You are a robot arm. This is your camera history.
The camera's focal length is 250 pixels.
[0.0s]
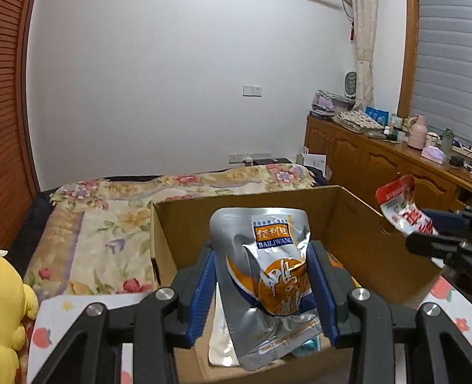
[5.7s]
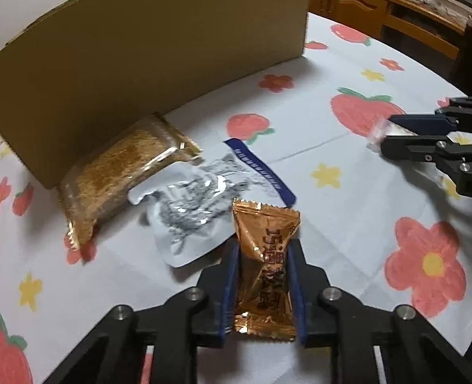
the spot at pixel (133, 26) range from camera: 0.13 meters.
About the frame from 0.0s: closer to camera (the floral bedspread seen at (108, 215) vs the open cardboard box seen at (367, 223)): The open cardboard box.
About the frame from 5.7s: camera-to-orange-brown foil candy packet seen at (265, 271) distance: 0.11 meters.
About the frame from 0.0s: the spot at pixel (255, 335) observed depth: 0.10 meters.
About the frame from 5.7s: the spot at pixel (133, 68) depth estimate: 0.15 meters.
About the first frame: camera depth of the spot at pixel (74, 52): 1.32 meters.
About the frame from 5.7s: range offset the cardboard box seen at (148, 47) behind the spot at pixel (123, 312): 0.08 meters.
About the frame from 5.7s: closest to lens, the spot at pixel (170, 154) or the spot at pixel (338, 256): The spot at pixel (338, 256).
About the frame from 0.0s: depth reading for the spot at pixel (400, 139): 1.48 meters.
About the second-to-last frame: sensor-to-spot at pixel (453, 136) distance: 1.11 meters.
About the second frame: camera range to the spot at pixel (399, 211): 0.13 meters.
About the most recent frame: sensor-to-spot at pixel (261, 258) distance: 0.11 meters.
